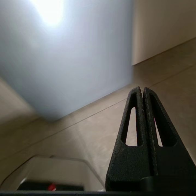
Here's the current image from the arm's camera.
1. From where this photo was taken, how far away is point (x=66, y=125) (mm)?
That's 1168 mm.
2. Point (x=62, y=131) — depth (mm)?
Somewhere near 1157 mm.
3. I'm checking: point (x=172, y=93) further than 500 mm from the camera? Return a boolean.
True
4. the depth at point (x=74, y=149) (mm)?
1092 mm or so.
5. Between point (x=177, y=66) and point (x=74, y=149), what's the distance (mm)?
Roughly 920 mm.
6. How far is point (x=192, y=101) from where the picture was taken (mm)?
The camera is 1091 mm from point (x=192, y=101).
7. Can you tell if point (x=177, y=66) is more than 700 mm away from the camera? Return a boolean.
True
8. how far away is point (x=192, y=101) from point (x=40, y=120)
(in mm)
Roughly 1013 mm in a straight line.
